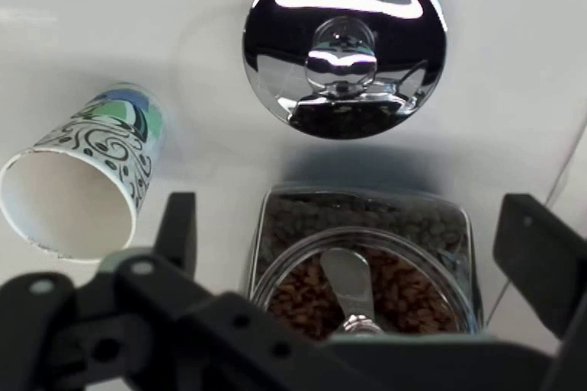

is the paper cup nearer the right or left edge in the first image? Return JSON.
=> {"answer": "left"}
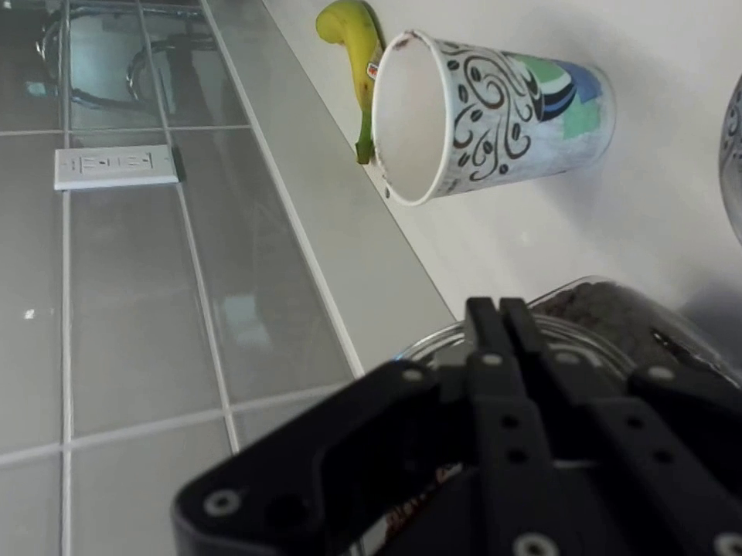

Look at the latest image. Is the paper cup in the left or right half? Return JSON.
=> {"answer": "right"}
